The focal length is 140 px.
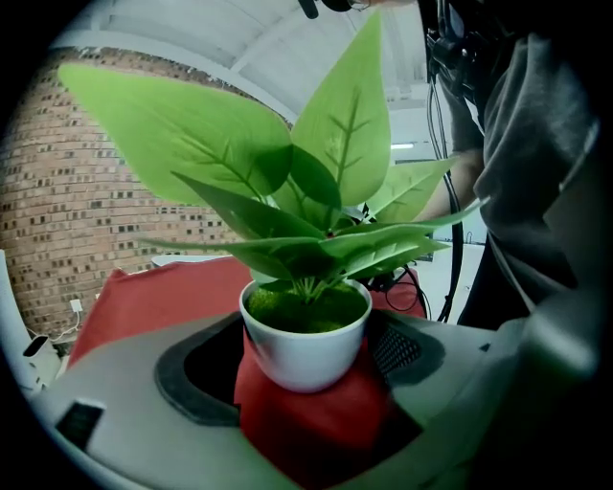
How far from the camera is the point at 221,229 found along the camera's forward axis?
1.567m

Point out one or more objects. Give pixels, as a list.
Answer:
- small round white flower pot [304,344]

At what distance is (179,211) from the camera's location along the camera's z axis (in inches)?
45.58

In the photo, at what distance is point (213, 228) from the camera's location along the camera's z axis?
1.479m
